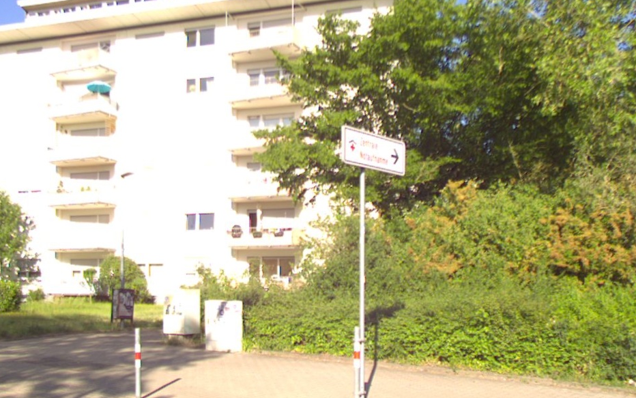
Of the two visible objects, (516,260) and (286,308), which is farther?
(516,260)

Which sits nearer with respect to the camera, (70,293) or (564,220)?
(564,220)

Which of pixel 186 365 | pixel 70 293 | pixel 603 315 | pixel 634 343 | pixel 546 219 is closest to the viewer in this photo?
pixel 634 343

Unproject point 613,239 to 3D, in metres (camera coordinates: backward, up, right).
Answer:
(-14.98, -0.86, 6.13)

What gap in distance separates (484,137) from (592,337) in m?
12.7

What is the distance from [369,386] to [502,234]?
7769mm

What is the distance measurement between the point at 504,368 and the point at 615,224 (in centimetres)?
493

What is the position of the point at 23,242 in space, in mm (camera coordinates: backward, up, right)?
(-43572, -2742, -19609)

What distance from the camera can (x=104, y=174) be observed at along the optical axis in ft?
141

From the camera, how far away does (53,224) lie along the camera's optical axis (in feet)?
142

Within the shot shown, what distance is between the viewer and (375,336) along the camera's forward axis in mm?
12546

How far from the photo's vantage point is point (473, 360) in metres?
11.8

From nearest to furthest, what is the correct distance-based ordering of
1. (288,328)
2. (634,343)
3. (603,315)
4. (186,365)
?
(634,343), (603,315), (186,365), (288,328)

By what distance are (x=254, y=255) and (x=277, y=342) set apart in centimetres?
2467

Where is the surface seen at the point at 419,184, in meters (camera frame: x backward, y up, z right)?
(-20.32, 0.38, 2.90)

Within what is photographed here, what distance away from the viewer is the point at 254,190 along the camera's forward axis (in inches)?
1537

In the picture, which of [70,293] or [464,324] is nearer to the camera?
[464,324]

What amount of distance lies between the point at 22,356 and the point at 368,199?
10000 millimetres

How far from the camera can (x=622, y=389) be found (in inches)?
401

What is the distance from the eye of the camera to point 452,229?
17702 millimetres

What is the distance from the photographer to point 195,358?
14.1 metres

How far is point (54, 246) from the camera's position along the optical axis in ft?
141

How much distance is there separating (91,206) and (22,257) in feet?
22.9
